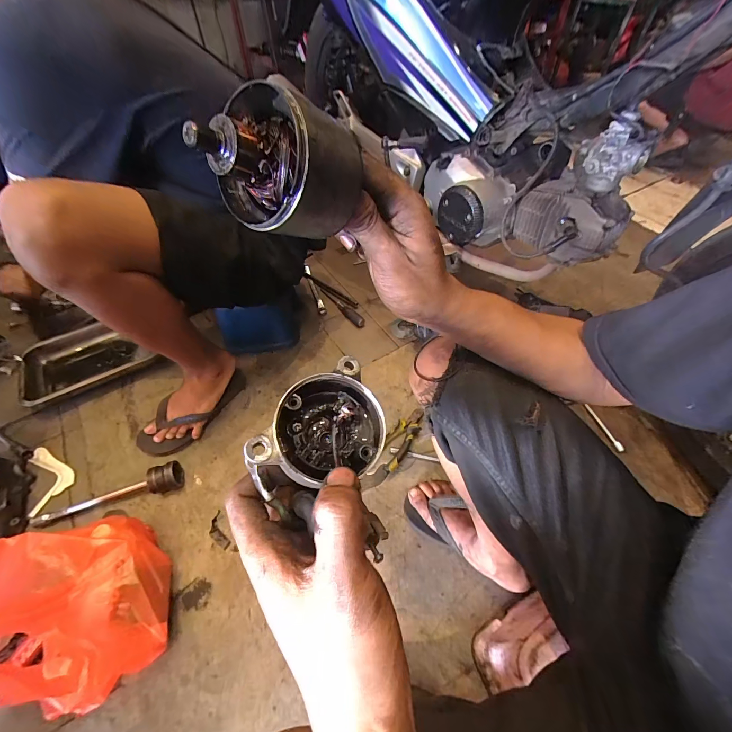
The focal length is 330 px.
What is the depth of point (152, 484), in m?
0.635
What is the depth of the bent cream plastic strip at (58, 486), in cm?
70.8
